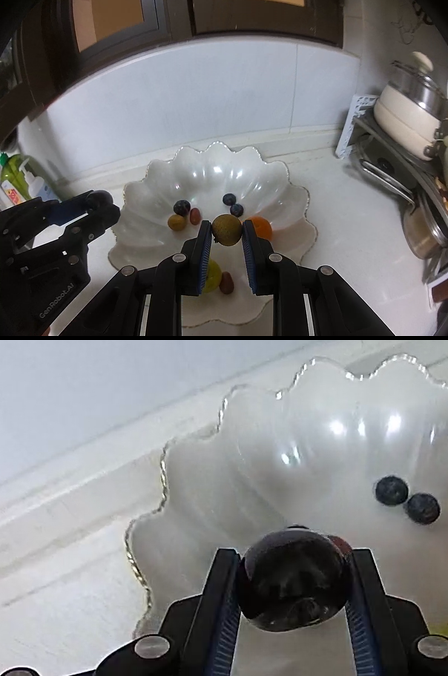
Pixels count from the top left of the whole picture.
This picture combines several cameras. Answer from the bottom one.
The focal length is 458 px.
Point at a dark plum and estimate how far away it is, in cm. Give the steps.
Pixel: (293, 582)
Edges: (294, 527), (294, 630)
Size in pixels = 630 − 527 = 103 px
Real size ≈ 2.6 cm
Distance = focal length × real size ÷ size in pixels = 458 × 2.6 ÷ 103 = 11.6 cm
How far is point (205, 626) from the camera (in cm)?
8.3
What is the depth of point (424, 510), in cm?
28.6
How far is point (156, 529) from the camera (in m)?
0.237
